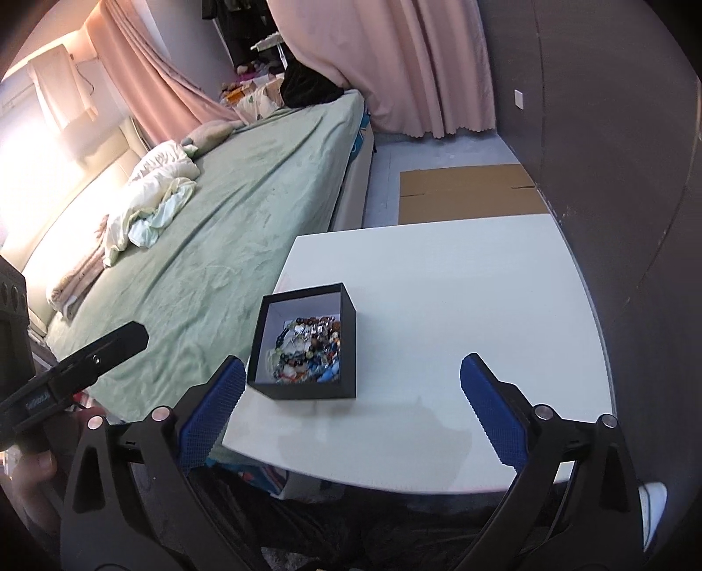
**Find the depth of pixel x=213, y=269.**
roughly 50.9 centimeters

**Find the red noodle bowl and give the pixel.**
no red noodle bowl visible

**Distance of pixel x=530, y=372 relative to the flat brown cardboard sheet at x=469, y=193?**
roughly 108.8 centimeters

